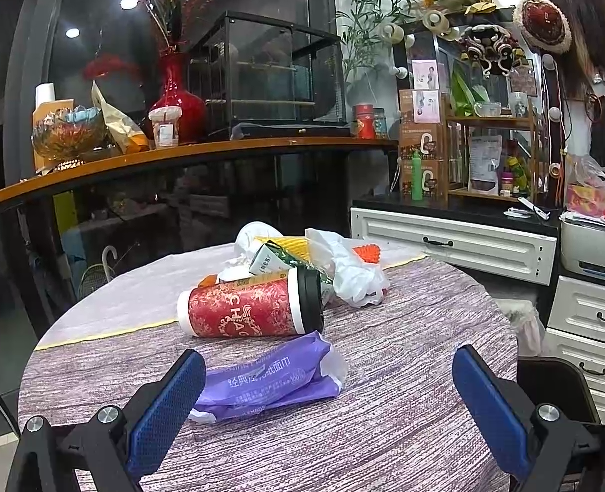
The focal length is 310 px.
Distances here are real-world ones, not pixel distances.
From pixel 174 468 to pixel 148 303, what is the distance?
0.367m

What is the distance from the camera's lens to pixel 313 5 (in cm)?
146.2

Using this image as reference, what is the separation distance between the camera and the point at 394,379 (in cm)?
27.5

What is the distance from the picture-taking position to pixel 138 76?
1123mm

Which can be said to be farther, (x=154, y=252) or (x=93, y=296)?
(x=154, y=252)

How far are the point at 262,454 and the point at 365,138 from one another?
1.277m

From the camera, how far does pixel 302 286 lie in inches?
13.29

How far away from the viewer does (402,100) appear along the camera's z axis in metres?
1.170

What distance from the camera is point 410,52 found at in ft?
3.820

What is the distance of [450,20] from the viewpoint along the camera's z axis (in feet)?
3.116

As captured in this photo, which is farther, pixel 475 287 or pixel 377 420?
pixel 475 287

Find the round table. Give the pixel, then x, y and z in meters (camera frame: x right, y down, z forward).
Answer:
(328,477), at (0.015, 0.167, 0.175)

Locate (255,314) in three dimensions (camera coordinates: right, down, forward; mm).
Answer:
(-55, 78, 342)

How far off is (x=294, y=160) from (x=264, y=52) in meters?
0.759

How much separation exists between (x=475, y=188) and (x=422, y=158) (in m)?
0.271

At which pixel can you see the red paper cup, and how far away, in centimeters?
[249,310], 34.3 centimeters

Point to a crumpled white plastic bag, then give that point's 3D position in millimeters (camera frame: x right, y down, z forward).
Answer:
(353, 267), at (68, 29, 403)

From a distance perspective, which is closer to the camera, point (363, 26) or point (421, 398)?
point (421, 398)

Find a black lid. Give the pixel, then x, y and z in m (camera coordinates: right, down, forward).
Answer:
(311,300), at (0.010, 0.060, 0.337)

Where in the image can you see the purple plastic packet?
(274, 380)

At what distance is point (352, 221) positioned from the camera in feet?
3.991

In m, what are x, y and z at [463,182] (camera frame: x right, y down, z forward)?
(0.638, -0.262, 1.086)
